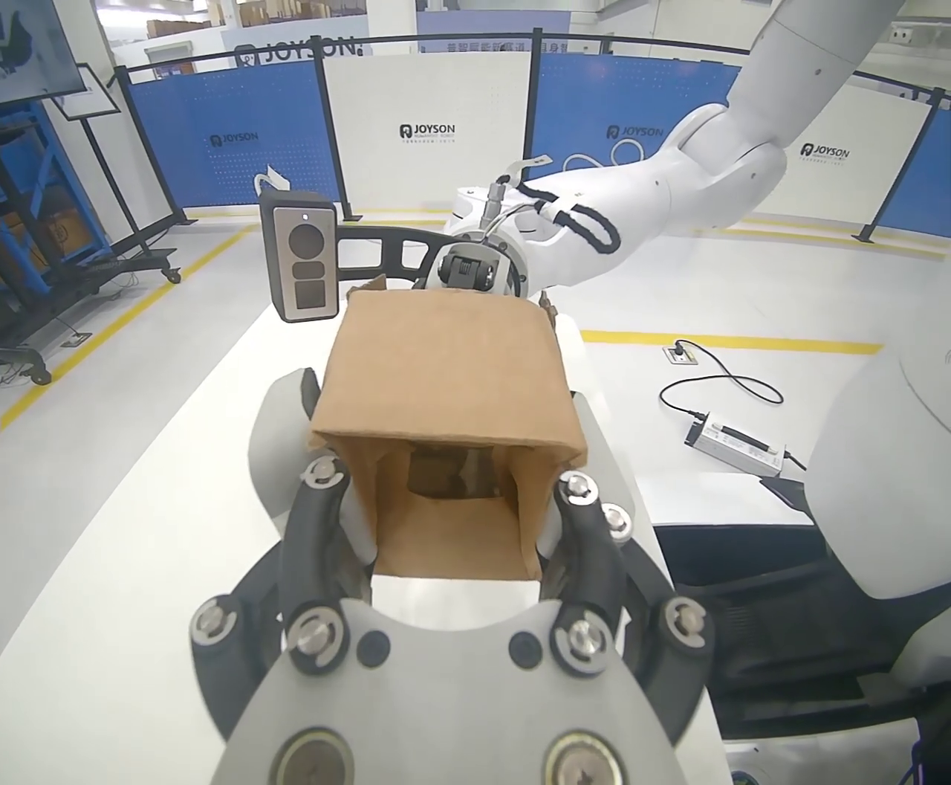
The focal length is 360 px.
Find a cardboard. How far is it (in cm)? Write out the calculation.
Position in the image: (447, 409)
Edge pixels: (311, 429), (584, 437)
Apparent size = sqrt((584 - 311)^2 + (437 - 429)^2) = 273 px
Physical size: about 7.2 cm
Depth = focal length * physical size / apparent size = 360 * 7.2 / 273 = 9.5 cm
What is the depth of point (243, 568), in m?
0.329
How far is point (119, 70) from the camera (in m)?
2.212
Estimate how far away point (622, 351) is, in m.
1.600
